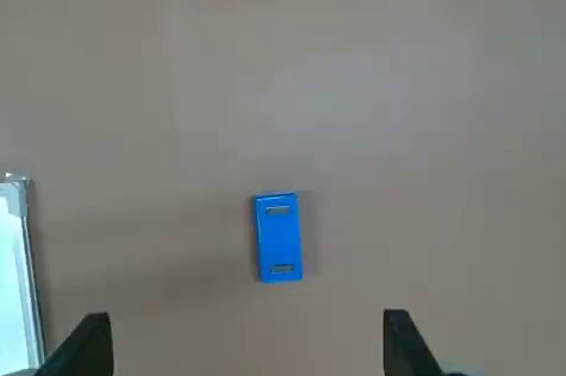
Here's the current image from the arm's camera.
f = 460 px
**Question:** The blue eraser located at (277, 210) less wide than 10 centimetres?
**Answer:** yep

